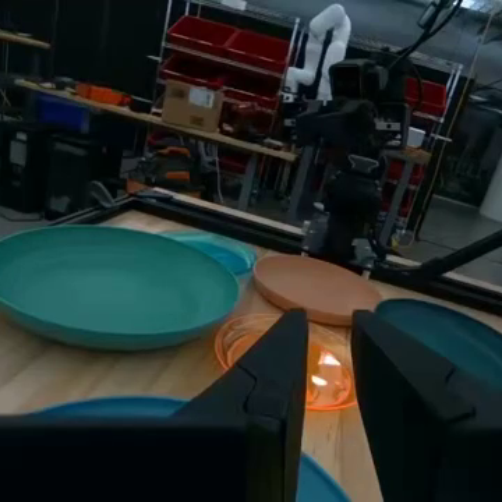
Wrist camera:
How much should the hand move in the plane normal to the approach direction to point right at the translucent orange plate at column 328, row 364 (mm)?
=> right 25, then down 213
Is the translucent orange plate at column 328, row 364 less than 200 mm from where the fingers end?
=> No
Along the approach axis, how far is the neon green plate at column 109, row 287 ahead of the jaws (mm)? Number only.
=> 361
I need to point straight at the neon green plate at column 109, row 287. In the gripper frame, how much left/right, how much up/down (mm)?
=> left 216, then down 149
